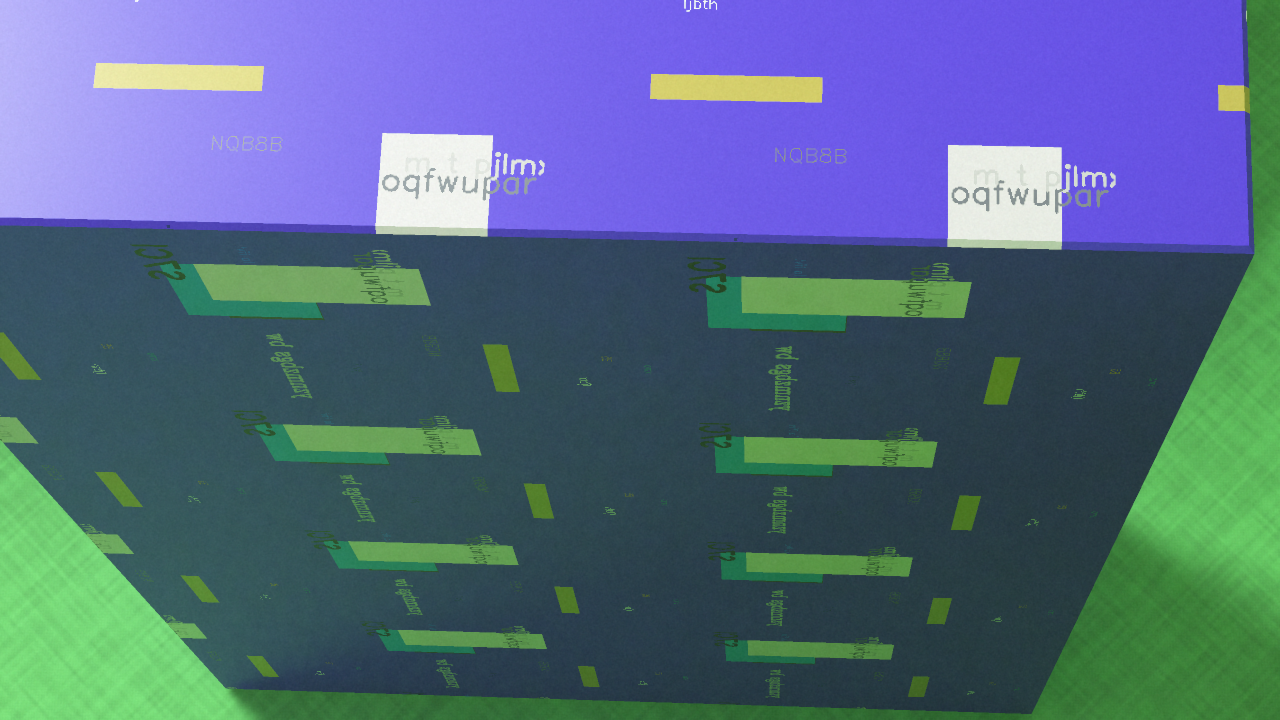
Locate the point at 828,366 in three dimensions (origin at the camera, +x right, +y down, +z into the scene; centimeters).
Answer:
(2.7, 0.1, 39.7)

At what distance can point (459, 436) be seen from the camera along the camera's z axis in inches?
17.24

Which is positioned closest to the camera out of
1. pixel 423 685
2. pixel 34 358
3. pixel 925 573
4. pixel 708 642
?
pixel 34 358

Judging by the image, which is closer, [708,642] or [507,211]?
[507,211]

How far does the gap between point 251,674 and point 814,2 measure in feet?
1.016

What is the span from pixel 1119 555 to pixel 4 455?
26.6 cm

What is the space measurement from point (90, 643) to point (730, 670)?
6.14 inches

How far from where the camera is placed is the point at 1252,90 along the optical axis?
679 mm

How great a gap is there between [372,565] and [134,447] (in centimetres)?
8.1

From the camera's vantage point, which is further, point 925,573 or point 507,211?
point 925,573

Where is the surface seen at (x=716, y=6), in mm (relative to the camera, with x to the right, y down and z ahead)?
(10, -46, 360)

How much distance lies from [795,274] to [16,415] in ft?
0.468

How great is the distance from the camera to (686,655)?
0.586 metres

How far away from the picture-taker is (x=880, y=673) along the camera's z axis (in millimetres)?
596

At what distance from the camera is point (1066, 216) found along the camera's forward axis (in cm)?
34.9

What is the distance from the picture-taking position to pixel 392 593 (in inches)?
21.36

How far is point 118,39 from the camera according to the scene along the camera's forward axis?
1.188 ft

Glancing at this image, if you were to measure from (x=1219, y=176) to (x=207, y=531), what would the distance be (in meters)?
0.222

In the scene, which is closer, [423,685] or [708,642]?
[708,642]

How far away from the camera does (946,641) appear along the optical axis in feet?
1.849

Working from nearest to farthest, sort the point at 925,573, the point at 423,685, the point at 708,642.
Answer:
1. the point at 925,573
2. the point at 708,642
3. the point at 423,685

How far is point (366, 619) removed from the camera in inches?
22.27

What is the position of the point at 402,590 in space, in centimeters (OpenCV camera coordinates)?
(-4.7, 4.5, 54.0)
